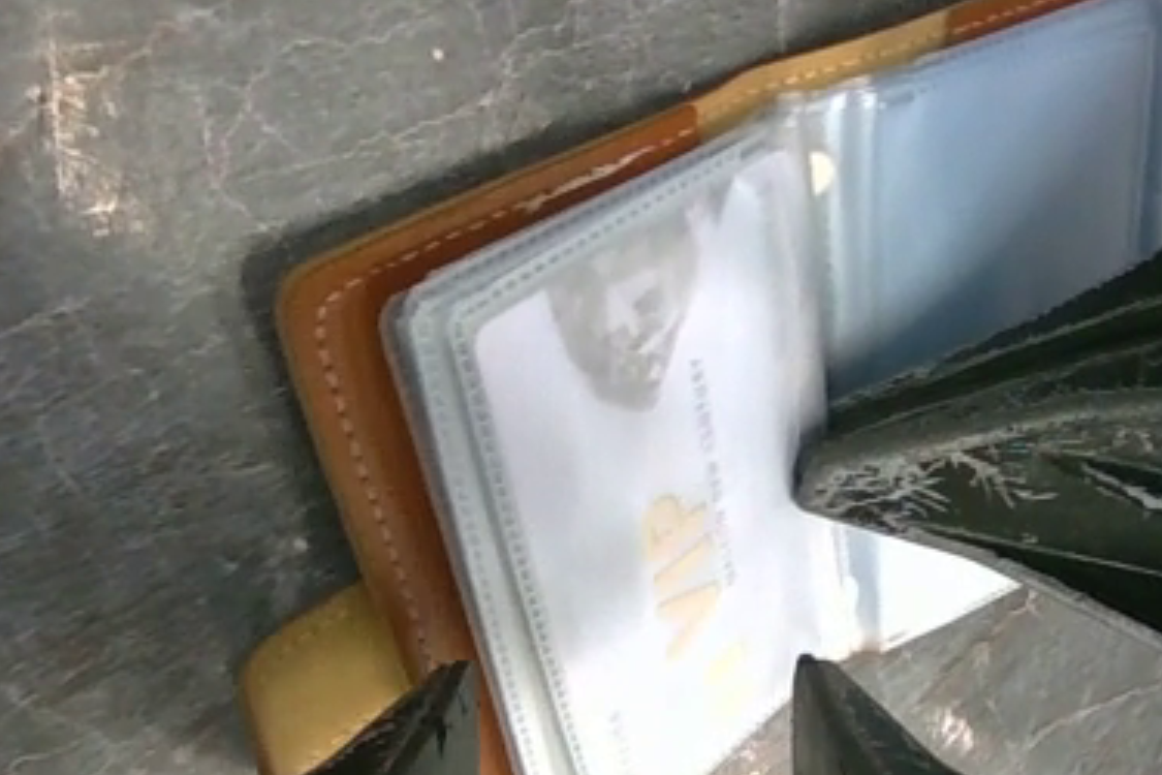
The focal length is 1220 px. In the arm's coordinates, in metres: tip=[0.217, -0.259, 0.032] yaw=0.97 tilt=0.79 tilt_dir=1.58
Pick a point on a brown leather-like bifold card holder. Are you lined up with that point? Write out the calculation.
Brown leather-like bifold card holder: at (336, 668)
Spot straight below the gripper: (550, 645)
Error right in the picture ≈ -0.027 m
Error up in the picture ≈ 0.004 m
Picture right, in the arm's axes = (cos(yaw), sin(yaw)) = (cos(0.97), sin(0.97)) = (0.565, 0.825)
Picture up, in the arm's axes = (-sin(yaw), cos(yaw)) = (-0.825, 0.565)
Move = error right * picture right + error up * picture up = -0.027 * (0.565, 0.825) + 0.004 * (-0.825, 0.565) = (-0.019, -0.020) m
Goal = tip + move = (0.217, -0.259) + (-0.019, -0.020) = (0.198, -0.279) m
Distance to move = sqrt((-0.019)^2 + (-0.020)^2) = 0.028 m
Lined up (within 0.02 m)? 0.028 >= 0.02, so no
